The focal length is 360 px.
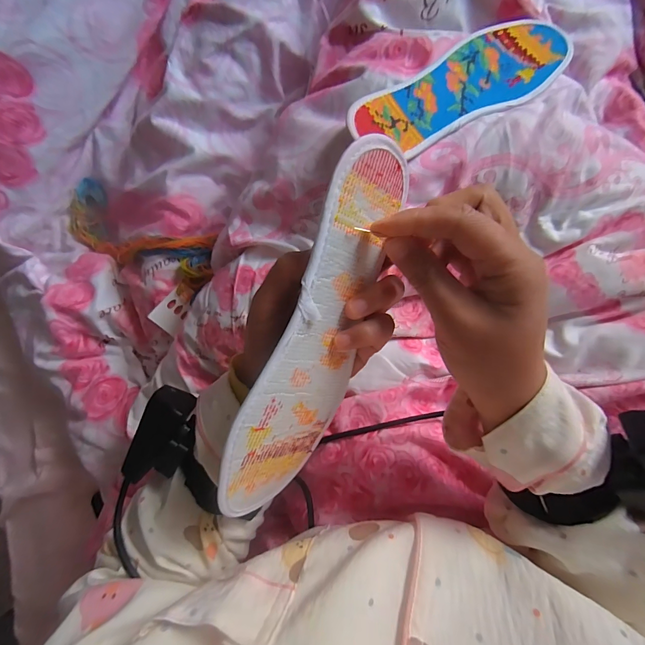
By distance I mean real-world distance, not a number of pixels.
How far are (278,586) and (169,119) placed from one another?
51.5 cm

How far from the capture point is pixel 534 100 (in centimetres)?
31.7

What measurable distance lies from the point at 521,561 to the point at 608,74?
52.9cm

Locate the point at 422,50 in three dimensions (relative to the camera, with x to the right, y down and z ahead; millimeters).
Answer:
(91, -247, 325)

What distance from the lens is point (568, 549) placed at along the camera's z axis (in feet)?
0.729

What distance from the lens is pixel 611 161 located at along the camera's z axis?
332 millimetres

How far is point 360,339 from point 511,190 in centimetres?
21.6

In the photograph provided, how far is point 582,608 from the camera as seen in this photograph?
202mm

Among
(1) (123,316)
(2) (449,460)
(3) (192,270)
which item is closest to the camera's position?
(2) (449,460)

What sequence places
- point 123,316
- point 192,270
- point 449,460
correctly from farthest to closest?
point 123,316 → point 192,270 → point 449,460

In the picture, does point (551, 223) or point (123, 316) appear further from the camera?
point (123, 316)

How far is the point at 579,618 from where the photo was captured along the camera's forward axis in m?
0.197

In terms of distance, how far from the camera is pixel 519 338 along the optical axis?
181mm

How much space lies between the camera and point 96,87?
536 millimetres

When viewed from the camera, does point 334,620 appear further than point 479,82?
No

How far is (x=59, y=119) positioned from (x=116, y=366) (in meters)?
0.370

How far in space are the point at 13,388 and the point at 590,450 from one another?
83.0cm

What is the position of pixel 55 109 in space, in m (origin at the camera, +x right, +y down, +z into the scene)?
(-0.388, -0.310, 0.519)

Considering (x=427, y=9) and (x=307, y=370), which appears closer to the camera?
(x=307, y=370)

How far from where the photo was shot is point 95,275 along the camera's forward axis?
52.1 centimetres

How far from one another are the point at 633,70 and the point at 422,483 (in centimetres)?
54.3

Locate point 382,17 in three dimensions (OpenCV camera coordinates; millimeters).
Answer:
(57, -290, 340)

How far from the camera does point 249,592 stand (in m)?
0.207
